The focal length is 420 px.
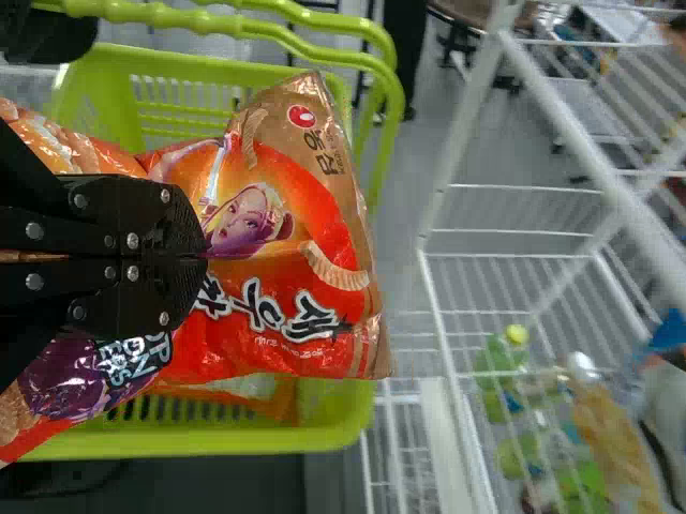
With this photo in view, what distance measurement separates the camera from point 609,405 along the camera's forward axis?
384mm

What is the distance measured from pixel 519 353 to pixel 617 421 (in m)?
0.271

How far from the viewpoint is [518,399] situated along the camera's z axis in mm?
641

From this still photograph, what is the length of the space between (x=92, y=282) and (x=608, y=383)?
440mm

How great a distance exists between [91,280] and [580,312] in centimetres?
162.7

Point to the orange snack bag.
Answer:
(295, 252)

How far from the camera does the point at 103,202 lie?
4.68 inches

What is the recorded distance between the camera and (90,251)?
0.114 meters

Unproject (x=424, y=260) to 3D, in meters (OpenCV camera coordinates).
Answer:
(0.096, 0.008, 0.528)

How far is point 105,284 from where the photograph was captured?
0.394ft

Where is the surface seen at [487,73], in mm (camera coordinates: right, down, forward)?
(122, -160, 369)

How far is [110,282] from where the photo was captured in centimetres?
12.2

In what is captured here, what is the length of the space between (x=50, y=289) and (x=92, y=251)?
1.6cm

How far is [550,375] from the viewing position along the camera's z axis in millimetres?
611

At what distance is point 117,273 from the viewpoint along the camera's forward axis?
0.124m
